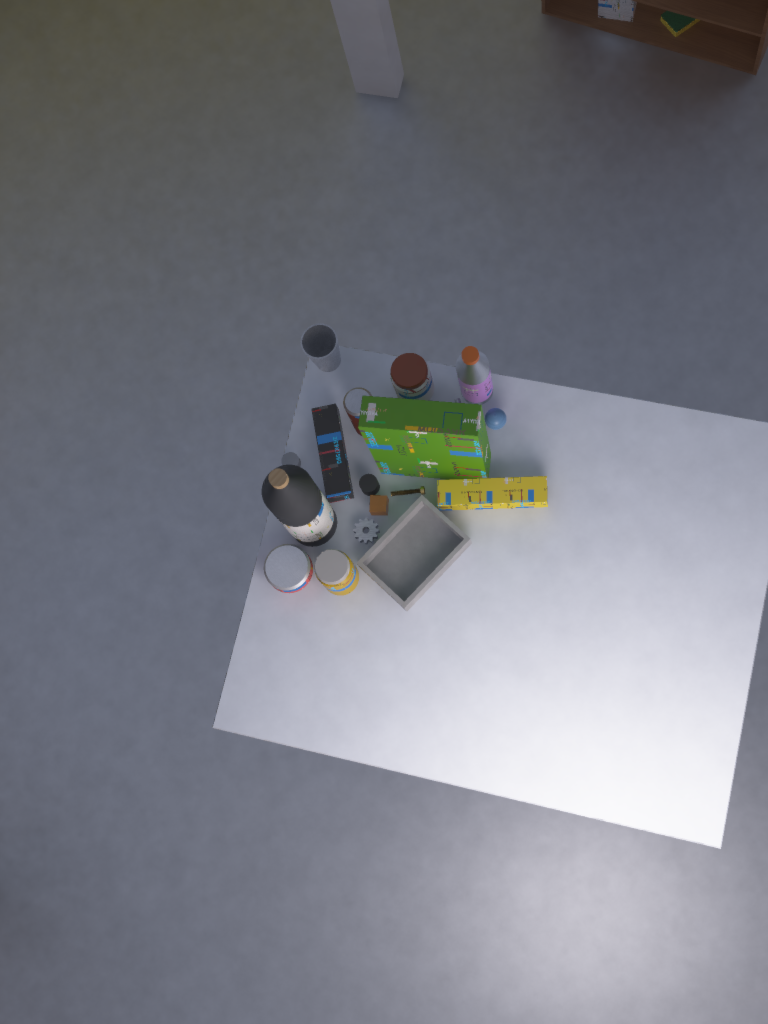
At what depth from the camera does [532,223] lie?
11.566 ft

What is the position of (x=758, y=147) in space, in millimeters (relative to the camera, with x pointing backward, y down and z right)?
(-3493, -951, 977)

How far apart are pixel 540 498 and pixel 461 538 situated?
15.6 centimetres

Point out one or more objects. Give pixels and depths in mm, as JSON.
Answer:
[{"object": "ball", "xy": [495, 418], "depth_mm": 2391}]

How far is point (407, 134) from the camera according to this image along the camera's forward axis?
3.638m

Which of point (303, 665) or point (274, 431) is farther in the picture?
point (274, 431)

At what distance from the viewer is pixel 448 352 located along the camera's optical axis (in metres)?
3.469

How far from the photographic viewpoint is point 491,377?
2.393m

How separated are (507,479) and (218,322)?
145.2cm

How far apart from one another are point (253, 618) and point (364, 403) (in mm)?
478

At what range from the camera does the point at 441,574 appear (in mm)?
2369

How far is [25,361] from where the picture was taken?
3624 millimetres

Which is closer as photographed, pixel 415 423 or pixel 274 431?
pixel 415 423

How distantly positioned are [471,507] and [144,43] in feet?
6.988

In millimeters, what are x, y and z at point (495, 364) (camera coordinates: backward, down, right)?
(-3444, -380, 287)

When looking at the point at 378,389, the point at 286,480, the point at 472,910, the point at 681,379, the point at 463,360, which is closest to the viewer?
the point at 286,480

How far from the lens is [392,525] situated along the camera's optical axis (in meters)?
2.369

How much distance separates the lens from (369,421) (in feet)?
7.100
